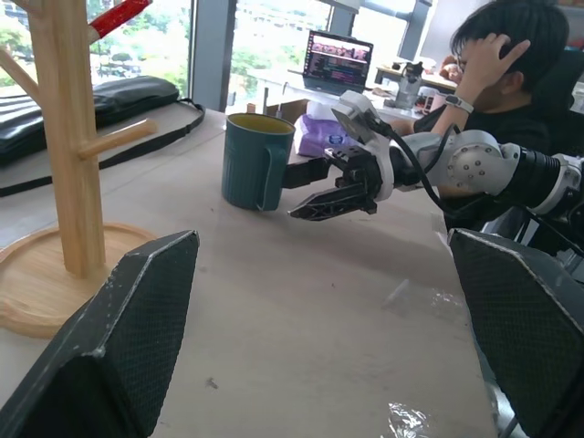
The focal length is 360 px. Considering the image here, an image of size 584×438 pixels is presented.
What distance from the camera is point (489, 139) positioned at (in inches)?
14.19

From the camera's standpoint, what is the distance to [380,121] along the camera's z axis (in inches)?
13.25

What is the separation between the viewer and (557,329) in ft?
0.202

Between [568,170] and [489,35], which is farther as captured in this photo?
[489,35]

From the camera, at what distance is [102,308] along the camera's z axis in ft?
0.204

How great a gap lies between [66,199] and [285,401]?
190mm

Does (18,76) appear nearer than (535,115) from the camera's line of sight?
Yes

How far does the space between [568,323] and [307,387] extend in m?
0.192

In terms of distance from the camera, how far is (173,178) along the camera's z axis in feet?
1.467

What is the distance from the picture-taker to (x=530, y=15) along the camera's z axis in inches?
26.80

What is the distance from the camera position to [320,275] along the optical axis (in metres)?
0.333

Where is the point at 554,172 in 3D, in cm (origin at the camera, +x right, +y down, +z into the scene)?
(25.9, -4.7, 35.6)

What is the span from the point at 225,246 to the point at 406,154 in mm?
198

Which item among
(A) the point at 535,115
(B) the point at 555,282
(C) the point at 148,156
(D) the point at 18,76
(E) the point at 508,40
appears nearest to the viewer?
(B) the point at 555,282

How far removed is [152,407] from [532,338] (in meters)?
0.074

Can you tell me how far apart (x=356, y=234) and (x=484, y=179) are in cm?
14.4

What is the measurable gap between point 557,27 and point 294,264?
736mm

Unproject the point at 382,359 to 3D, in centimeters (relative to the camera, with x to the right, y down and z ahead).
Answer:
(6.4, 10.1, 25.9)

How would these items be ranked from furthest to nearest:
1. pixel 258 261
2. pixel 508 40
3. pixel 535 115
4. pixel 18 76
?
1. pixel 535 115
2. pixel 508 40
3. pixel 258 261
4. pixel 18 76

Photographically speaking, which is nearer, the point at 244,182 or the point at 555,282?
the point at 555,282

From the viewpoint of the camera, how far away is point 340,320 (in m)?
0.286

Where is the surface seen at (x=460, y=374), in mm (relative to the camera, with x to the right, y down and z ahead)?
(122, 114, 262)

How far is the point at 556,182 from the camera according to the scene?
0.356m
